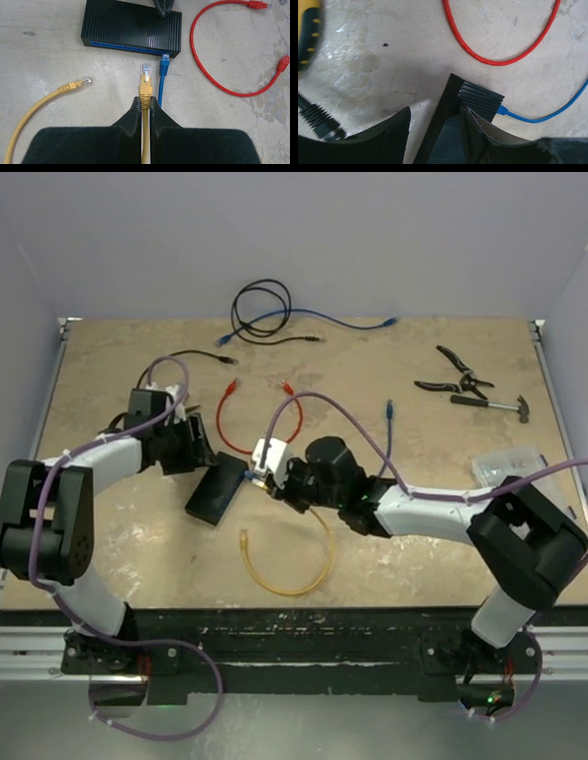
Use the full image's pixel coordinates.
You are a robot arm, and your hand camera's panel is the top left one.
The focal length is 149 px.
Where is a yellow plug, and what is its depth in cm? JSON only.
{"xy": [145, 80], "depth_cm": 14.4}
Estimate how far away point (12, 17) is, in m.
0.21
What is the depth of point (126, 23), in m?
0.21
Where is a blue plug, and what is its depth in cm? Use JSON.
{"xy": [164, 65], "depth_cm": 21.9}
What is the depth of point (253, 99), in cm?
25.8
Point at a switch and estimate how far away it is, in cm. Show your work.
Pixel: (130, 27)
Opposite edges: (83, 20), (181, 34)
Span in pixels = sqrt((181 - 83)**2 + (34 - 20)**2) = 99 px
Actual span ~ 13.9 cm
Distance = focal length * actual span / span in pixels = 149 * 13.9 / 99 = 20.9 cm
